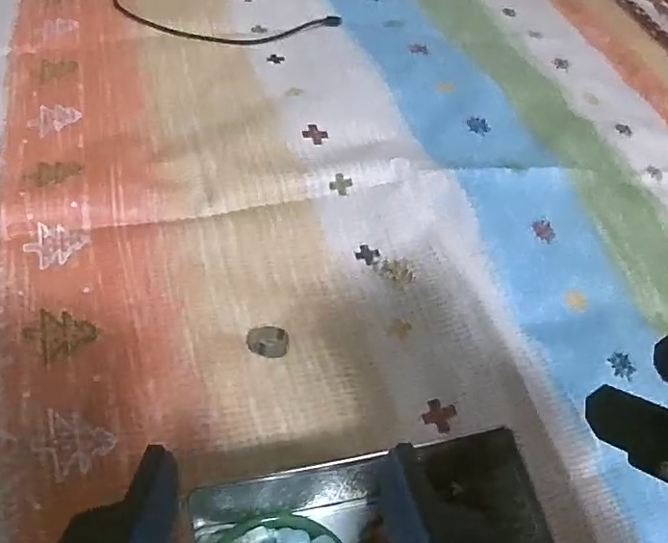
<question>quick check: the point at <97, 373> or the point at <521, 275> closer to cam? Format: JSON</question>
<answer>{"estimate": "point at <97, 373>"}</answer>
<question>How far away from the viewer does the point at <600, 58> sit in centimeters? Round it. Format: JSON</question>
<answer>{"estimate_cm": 64}</answer>
<question>Say whether the point at <246, 336> sits closer to the lens than the point at <582, 278> does. Format: JSON</question>
<answer>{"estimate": true}</answer>
<question>Which is nearest the camera out of the point at <416, 260> and the point at <245, 57>? Format: JSON</question>
<answer>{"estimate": "point at <416, 260>"}</answer>
<question>If you measured straight from the point at <245, 57> to the point at <246, 336> with a ruler, what would you get in centimeters? Round it. Format: JSON</question>
<answer>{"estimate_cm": 28}</answer>
<question>distance the point at <582, 278> and the point at <521, 275>
I need it in centimeters. Round it. Format: JSON</question>
<answer>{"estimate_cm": 5}</answer>
